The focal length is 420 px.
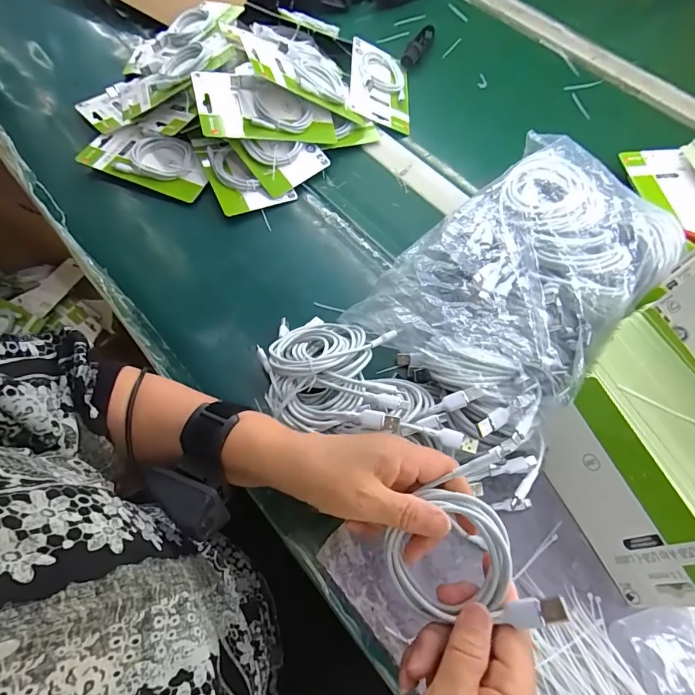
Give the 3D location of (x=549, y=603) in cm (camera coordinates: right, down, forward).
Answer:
(11.4, 14.5, 23.7)

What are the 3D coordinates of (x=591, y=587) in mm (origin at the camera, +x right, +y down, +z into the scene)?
(214, 211, 367)

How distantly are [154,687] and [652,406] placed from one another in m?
0.397

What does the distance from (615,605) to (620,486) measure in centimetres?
10.0

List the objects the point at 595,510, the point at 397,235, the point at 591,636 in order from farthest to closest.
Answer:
1. the point at 397,235
2. the point at 595,510
3. the point at 591,636

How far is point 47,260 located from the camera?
0.969m

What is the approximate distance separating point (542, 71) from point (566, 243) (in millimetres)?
505

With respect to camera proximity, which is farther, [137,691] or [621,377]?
[621,377]

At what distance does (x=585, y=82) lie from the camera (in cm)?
69.7

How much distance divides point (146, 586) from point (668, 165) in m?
0.751

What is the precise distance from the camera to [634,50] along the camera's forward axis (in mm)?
1042

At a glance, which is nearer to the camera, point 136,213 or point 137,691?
point 137,691

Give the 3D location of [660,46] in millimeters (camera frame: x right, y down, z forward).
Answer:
(761, -734, 1021)

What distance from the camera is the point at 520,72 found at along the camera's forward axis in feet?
2.380

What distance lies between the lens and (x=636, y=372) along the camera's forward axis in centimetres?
36.2

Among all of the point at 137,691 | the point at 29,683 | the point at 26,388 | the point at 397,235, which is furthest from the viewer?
the point at 397,235

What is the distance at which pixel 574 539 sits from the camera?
15.28 inches

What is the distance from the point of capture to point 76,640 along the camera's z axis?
189 mm

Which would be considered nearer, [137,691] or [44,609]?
[44,609]

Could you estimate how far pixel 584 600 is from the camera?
14.17 inches

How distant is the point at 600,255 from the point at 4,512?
0.463m

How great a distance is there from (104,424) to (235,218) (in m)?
0.325

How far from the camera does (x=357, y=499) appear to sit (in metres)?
0.255
